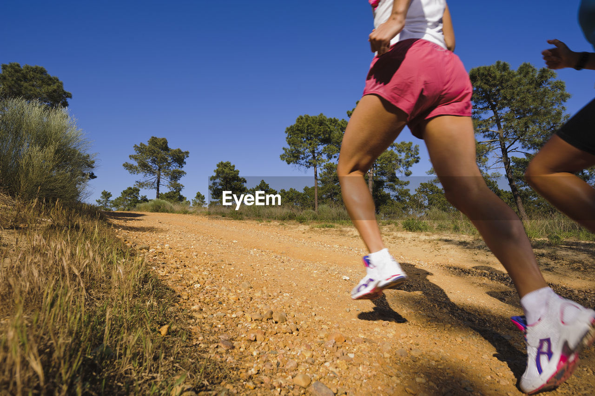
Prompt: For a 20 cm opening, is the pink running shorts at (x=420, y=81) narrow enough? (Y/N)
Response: N

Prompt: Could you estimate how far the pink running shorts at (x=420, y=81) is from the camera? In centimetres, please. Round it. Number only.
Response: 128

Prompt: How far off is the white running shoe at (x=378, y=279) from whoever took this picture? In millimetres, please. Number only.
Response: 1355

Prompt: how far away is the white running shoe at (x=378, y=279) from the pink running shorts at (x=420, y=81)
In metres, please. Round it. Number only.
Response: 0.75

